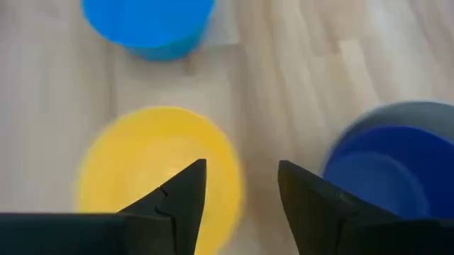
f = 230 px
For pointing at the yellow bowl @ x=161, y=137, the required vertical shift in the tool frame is down.
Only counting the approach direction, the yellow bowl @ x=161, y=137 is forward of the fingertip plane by 90 mm.
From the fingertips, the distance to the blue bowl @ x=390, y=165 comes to 160 mm.
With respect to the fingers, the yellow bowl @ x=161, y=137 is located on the left.
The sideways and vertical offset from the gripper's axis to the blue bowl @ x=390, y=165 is 133 mm right and 43 mm down.
